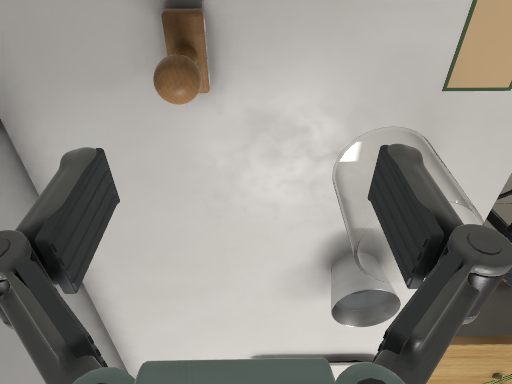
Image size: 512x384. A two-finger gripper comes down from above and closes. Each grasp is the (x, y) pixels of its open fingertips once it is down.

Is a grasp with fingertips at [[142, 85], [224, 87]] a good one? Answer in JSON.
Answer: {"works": true}

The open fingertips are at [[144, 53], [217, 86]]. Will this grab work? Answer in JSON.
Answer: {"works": true}

